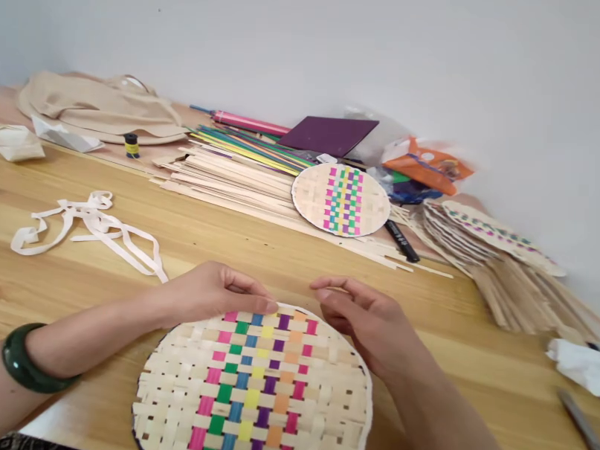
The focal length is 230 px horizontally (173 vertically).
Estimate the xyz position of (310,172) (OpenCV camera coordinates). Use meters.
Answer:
(0.011, -0.126, 0.460)

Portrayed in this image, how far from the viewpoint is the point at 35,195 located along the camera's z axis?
0.229 meters

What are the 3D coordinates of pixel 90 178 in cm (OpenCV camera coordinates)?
(-31.9, -10.0, 29.6)

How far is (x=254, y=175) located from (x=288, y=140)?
9.17 inches

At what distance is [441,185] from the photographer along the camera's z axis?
0.602 meters

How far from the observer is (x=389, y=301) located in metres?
0.247

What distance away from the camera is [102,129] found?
1.254 feet

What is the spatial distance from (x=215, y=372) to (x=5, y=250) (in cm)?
28.1

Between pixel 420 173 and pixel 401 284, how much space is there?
0.314 metres

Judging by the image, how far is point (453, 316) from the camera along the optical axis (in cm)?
42.4

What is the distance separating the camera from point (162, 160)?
383 millimetres

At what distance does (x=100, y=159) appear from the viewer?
0.334 meters

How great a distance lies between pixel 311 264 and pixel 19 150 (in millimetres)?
466

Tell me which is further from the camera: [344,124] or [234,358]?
[344,124]

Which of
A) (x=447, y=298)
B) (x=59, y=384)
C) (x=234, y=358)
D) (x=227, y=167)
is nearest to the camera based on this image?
(x=59, y=384)

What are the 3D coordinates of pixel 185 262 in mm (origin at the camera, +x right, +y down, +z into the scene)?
(-145, 63, 271)

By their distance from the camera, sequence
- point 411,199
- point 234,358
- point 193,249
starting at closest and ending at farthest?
point 234,358 < point 193,249 < point 411,199

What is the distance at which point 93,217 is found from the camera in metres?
0.243

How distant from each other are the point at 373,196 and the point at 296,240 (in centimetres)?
19.9

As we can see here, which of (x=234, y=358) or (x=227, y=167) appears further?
(x=227, y=167)

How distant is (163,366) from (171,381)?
0.016 meters

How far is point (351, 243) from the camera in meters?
0.437

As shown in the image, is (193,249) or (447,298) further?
(447,298)
